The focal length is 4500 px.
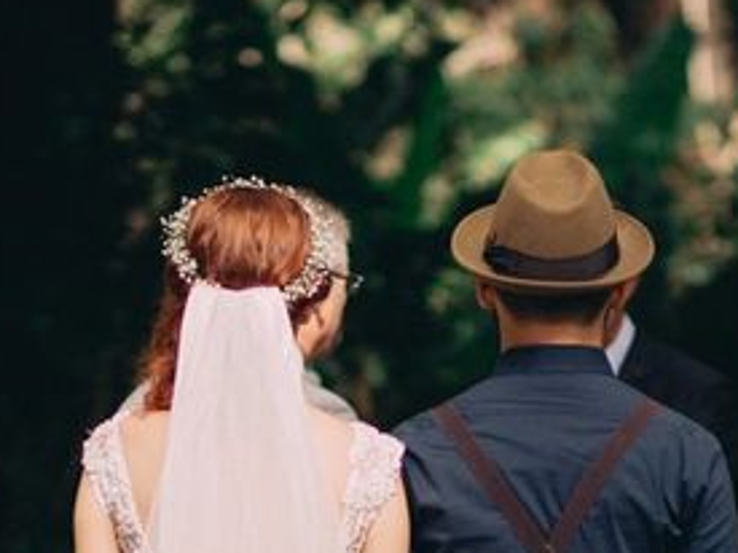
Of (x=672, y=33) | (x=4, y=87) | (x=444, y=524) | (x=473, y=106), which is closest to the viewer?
(x=444, y=524)

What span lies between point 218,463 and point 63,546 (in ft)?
27.2

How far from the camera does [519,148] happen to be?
75.7ft

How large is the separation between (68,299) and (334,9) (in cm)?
313

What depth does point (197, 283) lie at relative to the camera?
786 cm

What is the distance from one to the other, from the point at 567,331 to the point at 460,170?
1565 centimetres

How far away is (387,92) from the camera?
17.9 metres

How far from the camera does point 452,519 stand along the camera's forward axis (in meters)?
7.59

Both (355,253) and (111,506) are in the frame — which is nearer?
(111,506)

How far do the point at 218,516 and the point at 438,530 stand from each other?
37 cm

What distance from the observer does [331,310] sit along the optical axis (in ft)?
26.4

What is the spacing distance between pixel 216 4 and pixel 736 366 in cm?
239

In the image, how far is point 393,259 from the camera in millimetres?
17126

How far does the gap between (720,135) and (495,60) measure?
6305 millimetres

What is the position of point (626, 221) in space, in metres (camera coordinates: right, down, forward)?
(0.49, -0.10, 8.52)

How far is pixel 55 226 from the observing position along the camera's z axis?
1563 centimetres

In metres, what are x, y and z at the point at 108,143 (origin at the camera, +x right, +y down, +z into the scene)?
(-0.91, -0.47, 15.79)

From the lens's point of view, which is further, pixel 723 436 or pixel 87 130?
pixel 87 130

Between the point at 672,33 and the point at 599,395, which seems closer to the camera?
the point at 599,395

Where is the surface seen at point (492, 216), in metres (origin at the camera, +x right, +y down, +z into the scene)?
(0.23, -0.11, 8.30)

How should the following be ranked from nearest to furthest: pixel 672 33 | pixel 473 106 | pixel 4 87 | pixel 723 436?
pixel 723 436 → pixel 4 87 → pixel 672 33 → pixel 473 106

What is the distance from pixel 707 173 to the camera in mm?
22688

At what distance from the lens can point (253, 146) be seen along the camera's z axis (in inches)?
644
